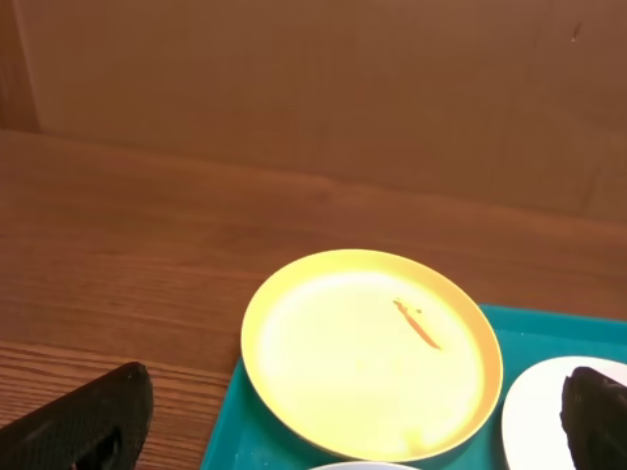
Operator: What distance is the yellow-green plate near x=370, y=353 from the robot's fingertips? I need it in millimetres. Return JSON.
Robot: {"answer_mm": 222}
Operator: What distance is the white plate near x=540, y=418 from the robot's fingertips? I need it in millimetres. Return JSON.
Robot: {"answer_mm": 241}
